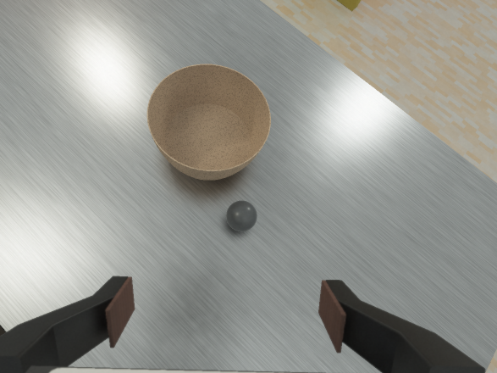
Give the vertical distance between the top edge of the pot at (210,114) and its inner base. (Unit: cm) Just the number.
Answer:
6
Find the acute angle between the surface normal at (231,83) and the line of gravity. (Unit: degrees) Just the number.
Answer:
81
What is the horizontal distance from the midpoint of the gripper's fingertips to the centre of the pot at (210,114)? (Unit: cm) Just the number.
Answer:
21
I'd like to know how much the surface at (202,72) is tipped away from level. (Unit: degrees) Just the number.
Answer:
84
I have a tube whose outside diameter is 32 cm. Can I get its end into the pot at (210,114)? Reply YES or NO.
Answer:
NO
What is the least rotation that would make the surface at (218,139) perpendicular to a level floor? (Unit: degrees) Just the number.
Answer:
90
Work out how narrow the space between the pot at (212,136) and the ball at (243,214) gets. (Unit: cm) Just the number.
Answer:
3
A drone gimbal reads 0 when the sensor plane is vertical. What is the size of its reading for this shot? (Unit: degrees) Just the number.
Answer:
67
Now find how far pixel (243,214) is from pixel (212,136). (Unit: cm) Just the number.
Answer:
14
